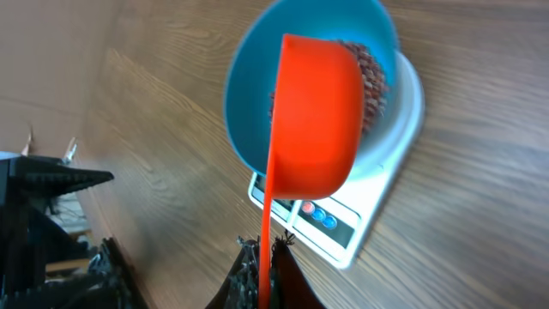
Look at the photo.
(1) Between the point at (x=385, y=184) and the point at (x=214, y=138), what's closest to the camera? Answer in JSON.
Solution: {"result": "point at (x=385, y=184)"}
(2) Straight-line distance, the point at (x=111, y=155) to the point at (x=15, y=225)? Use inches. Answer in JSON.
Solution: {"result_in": 18.4}
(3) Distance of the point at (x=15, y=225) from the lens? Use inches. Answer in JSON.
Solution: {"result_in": 9.7}
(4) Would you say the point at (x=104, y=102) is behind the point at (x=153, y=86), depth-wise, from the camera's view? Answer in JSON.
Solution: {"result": true}
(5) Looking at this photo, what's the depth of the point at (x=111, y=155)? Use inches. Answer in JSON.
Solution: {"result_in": 26.8}
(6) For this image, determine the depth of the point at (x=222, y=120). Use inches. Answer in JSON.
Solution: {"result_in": 17.2}
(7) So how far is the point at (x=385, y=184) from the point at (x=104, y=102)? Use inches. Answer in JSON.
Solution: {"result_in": 30.6}
